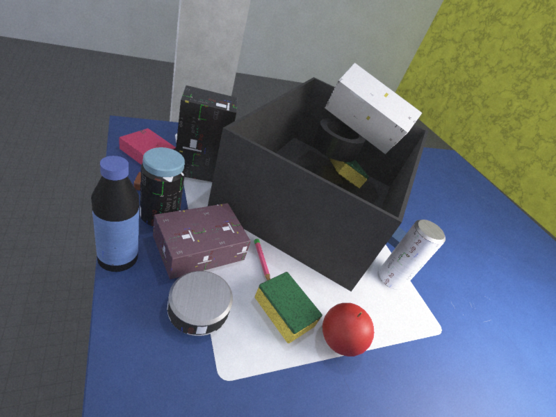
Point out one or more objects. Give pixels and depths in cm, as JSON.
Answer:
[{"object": "box", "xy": [199, 239], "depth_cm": 50.1}, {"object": "bottle", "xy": [115, 216], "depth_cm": 40.9}, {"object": "can", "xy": [411, 254], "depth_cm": 54.8}]

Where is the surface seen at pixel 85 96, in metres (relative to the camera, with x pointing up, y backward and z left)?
(0.713, -2.131, 1.221)

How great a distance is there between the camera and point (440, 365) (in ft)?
1.69

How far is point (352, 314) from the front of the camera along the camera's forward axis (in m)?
0.46

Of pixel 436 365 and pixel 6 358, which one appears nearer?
pixel 436 365

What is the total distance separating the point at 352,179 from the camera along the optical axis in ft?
2.50

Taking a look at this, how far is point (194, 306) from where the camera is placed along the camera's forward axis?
43.4 centimetres

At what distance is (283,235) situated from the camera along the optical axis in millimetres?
577

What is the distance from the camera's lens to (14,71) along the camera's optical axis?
211.4cm

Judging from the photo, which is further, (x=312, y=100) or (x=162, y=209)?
(x=312, y=100)

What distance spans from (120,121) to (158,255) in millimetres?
392

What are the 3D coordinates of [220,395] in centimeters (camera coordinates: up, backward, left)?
(-22.2, -39.8, 6.8)

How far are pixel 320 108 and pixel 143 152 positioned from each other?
441 millimetres

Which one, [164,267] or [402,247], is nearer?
[164,267]

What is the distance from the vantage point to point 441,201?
0.90 m

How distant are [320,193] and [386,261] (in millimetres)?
203

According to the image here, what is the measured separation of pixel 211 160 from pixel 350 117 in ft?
1.02

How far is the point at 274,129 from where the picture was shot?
73.4cm
